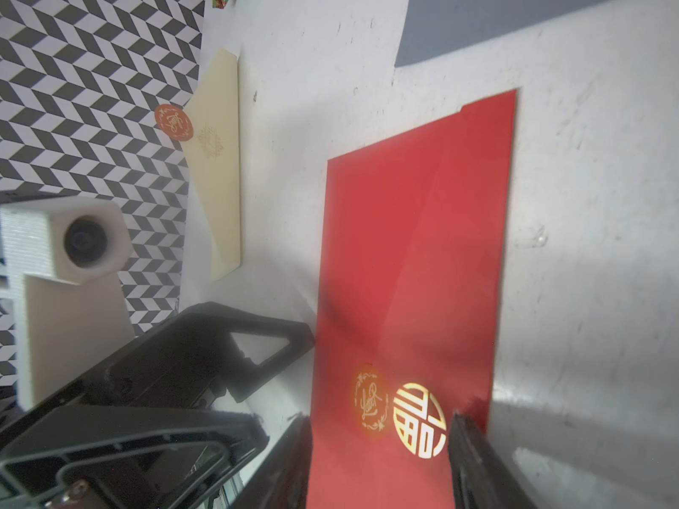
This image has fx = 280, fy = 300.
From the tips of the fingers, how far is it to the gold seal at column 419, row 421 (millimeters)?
27
